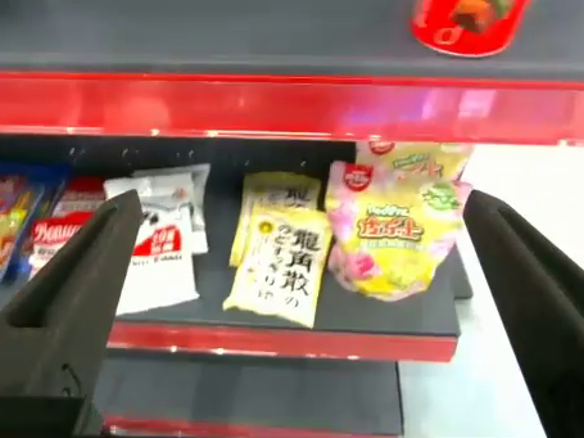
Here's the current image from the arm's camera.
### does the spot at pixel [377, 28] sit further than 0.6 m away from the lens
No.

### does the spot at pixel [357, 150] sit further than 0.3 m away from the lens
Yes.

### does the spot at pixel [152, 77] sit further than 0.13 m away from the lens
Yes.

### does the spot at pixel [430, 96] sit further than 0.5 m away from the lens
No.

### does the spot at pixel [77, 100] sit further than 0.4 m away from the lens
No.

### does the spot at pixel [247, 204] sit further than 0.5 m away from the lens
Yes.

